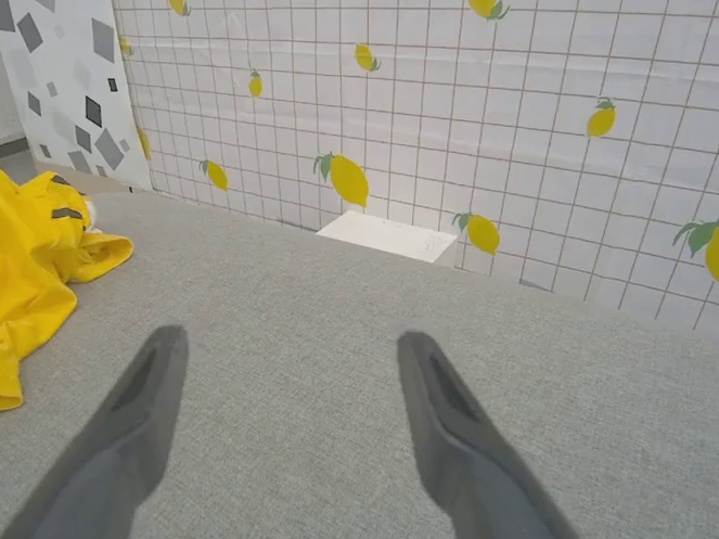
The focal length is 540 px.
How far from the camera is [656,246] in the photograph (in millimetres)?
817

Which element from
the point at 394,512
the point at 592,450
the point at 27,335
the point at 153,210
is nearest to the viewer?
the point at 394,512

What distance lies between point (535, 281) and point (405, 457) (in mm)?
723

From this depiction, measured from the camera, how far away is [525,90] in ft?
2.642

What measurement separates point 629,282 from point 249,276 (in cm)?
66.5

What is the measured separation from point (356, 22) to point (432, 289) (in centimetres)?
63.5

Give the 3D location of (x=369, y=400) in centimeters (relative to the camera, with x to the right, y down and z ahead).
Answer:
(0.5, 6.8, 27.7)

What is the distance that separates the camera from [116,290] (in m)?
0.365

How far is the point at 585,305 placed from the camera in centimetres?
38.1

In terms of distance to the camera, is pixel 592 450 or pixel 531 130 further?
pixel 531 130

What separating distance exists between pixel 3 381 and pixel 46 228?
119mm

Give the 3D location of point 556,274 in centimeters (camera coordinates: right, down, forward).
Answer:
(30.8, 1.0, 90.3)

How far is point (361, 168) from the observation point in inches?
38.94

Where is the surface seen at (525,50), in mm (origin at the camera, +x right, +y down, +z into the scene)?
(223, -298, 783)

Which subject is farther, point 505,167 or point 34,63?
point 34,63

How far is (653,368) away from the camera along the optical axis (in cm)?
31.9

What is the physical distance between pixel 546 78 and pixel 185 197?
2.711 ft

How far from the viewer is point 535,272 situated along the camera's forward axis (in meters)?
0.916

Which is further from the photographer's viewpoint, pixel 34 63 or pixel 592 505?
pixel 34 63

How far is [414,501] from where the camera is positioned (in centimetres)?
22.5

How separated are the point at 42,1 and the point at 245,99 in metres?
0.632

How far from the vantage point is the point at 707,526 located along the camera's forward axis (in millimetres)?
225

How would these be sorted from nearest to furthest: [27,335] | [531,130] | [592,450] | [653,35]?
[592,450] < [27,335] < [653,35] < [531,130]
